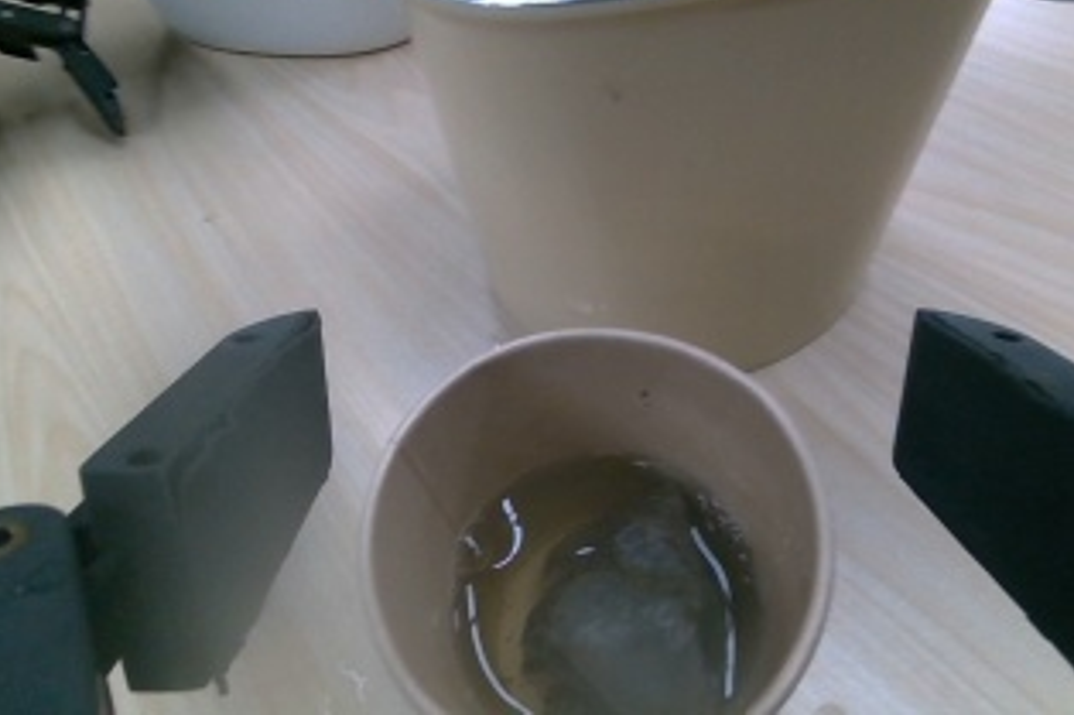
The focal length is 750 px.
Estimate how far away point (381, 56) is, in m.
0.366
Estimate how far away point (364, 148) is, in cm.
32.0
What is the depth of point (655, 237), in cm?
17.5
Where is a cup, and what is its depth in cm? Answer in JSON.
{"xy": [576, 395], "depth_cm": 14.9}
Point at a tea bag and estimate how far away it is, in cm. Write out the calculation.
Pixel: (631, 620)
Opposite edges: (538, 600), (726, 600)
Apparent span = 726 - 538 = 188 px
Actual span: about 3.6 cm
Distance from the camera = focal length * actual span / apparent span = 750 * 3.6 / 188 = 14.4 cm
